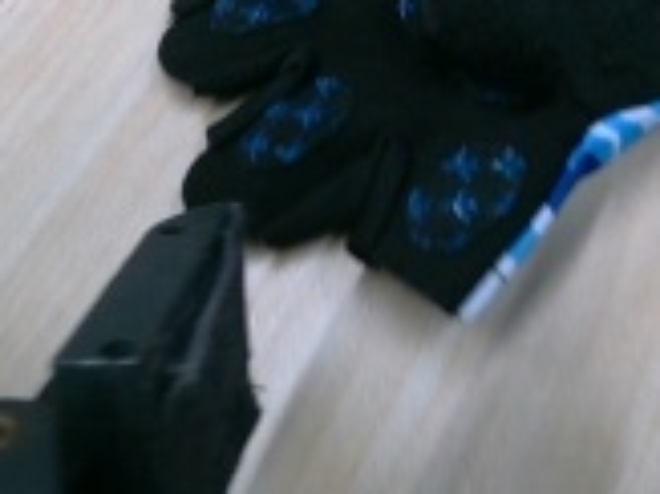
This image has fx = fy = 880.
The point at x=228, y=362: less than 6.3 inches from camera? Yes.
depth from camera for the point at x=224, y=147 Roughly 5.3 inches.
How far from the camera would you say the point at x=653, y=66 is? Roughly 4.9 inches.
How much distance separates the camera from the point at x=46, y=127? Roughly 5.8 inches.
